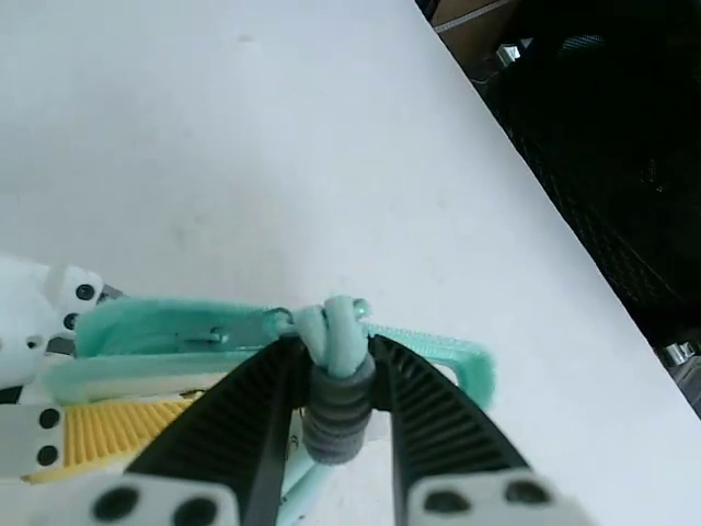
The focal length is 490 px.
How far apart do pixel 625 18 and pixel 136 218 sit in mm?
484

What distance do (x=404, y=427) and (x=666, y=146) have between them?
1.712 ft

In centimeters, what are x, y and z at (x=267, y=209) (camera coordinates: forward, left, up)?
(37.3, 7.1, 4.0)

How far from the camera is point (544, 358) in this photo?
423 mm

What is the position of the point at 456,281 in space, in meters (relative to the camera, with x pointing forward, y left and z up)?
(0.414, -0.080, -0.015)

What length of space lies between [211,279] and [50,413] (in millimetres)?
193

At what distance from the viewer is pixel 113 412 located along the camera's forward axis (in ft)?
0.52

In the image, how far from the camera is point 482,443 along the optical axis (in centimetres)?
9.2

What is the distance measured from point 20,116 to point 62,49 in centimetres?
6.4

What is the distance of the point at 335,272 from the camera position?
14.85 inches

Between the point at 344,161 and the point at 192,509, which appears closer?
the point at 192,509

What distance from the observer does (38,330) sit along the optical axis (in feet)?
0.49

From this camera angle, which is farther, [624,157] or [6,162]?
[624,157]

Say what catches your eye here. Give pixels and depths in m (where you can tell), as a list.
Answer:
- zip cord (334, 334)
- grey ribbed bead (334, 423): 0.121 m

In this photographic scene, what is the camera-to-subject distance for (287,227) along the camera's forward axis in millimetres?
374

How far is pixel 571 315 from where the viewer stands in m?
0.45

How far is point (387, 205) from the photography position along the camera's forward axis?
0.41 metres

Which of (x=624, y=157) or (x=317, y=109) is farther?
(x=624, y=157)
